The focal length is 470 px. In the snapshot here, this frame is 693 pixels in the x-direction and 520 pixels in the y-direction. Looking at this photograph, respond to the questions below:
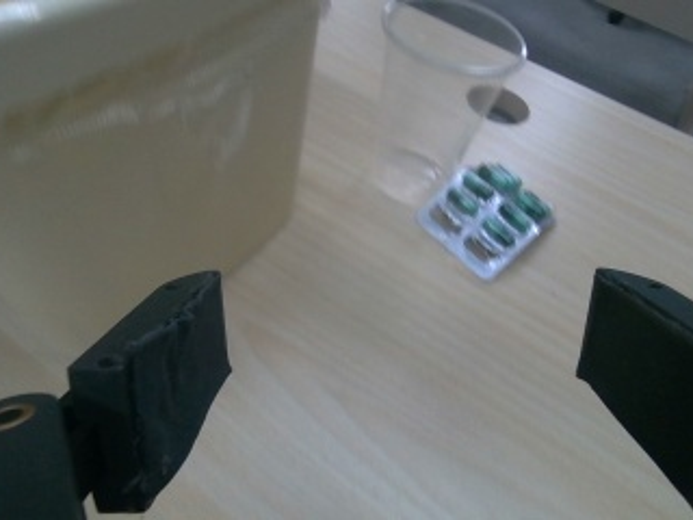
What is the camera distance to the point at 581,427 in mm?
214

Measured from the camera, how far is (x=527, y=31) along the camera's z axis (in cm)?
180.5

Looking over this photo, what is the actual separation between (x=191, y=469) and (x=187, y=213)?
99 millimetres

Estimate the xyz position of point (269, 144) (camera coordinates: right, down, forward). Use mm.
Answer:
(-32, -48, 195)

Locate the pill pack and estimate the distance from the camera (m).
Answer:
(488,219), 0.263 m

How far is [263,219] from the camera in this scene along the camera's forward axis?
0.231m

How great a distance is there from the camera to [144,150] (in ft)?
0.453

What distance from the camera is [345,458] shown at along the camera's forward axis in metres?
0.193

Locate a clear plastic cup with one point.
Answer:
[449,98]

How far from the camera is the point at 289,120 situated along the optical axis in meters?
0.199

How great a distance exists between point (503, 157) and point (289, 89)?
190mm

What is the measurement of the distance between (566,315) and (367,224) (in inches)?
4.70

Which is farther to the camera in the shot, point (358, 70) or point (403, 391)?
point (358, 70)

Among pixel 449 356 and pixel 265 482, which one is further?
pixel 449 356

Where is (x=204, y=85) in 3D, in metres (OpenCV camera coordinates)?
(-0.042, -0.052, 0.140)

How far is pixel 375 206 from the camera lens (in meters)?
0.278

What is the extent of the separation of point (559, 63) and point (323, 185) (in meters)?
1.760

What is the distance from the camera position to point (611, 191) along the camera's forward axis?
0.316m

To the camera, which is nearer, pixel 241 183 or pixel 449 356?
pixel 241 183
